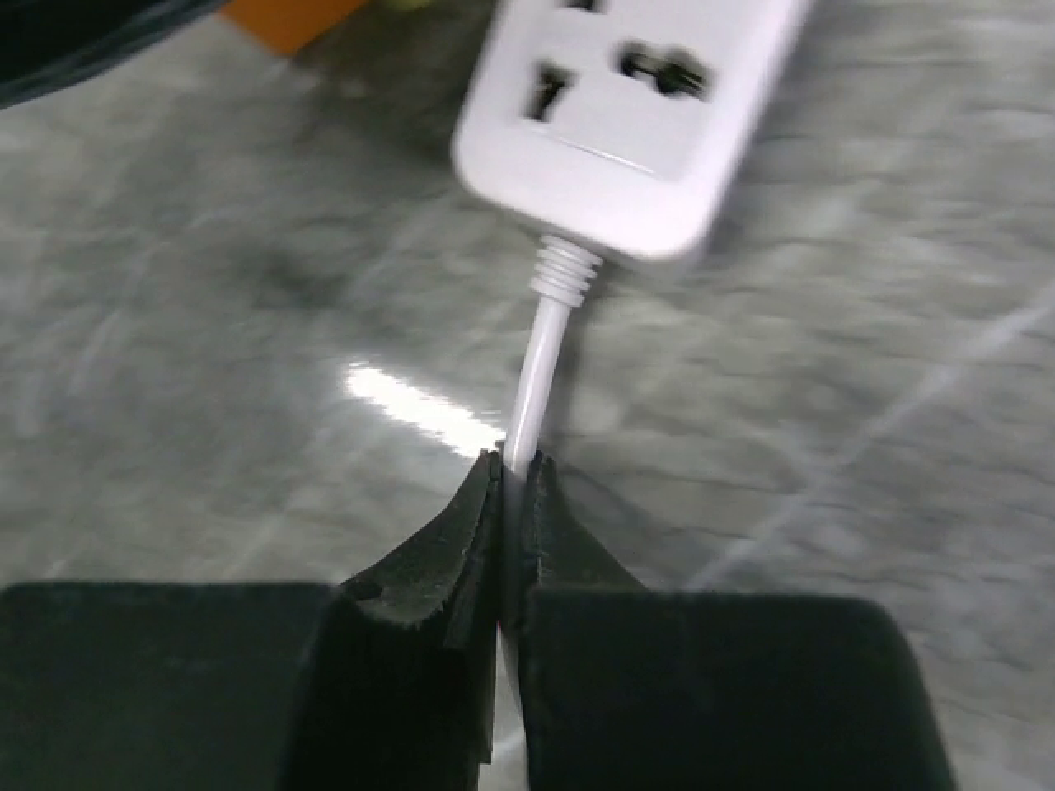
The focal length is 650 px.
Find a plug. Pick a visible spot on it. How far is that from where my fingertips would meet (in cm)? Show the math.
Where the fingertips would meet: at (516, 472), depth ≈ 14.9 cm
Plug: at (605, 127), depth ≈ 11.2 cm
Ahead = object depth - fingertip depth = 11.2 - 14.9 = -3.7 cm
Right of the fingertips ≈ 1.7 cm
Down from the fingertips ≈ -6.4 cm
Distance = sqrt(ahead^2 + right^2 + down^2) = sqrt((-3.7)^2 + 1.7^2 + (-6.4)^2) = 7.6 cm
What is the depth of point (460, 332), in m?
0.153
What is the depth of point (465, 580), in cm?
8.1
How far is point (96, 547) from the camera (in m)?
0.183
